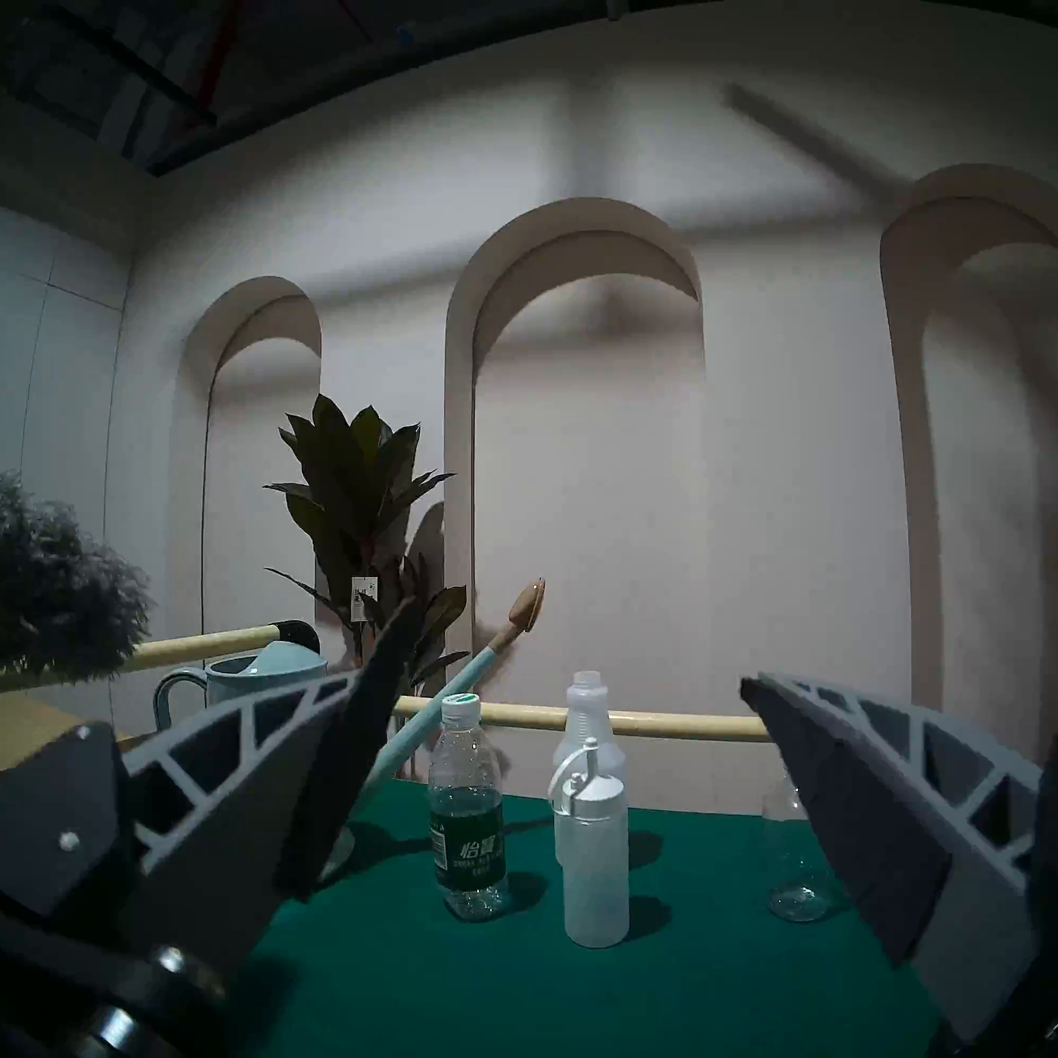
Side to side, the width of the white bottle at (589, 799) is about 0.052 m.
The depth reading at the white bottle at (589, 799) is 0.373 m.
